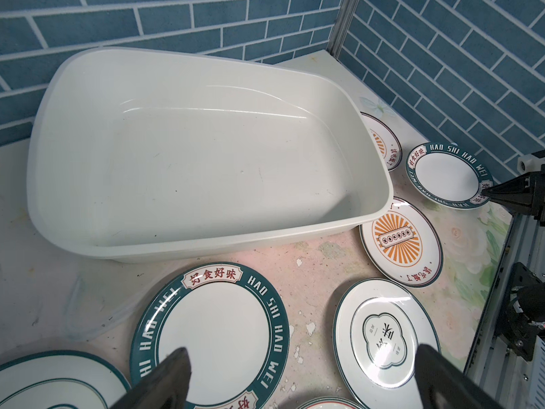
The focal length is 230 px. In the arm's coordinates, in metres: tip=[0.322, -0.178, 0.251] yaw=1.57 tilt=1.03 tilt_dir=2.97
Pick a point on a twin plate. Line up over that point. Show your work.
Twin plate: pixel (216, 340)
Spot straight below the gripper: (246, 366)
Offset right in the image ≈ -0.041 m
Offset up in the image ≈ 0.027 m
Image right, in the arm's axes = (cos(yaw), sin(yaw)) = (cos(1.57), sin(1.57)) = (0.001, 1.000)
Image up, in the arm's axes = (-sin(yaw), cos(yaw)) = (-1.000, 0.001)
Move = offset right × image right + offset up × image up = -0.041 × (0.001, 1.000) + 0.027 × (-1.000, 0.001) = (-0.027, -0.041) m
Goal = tip + move = (0.322, -0.178) + (-0.027, -0.041) = (0.295, -0.219) m
Length of the move = √((-0.027)² + (-0.041)²) = 0.049 m
Already lined up (within 0.02 m)? 0.049 ≥ 0.02, so no
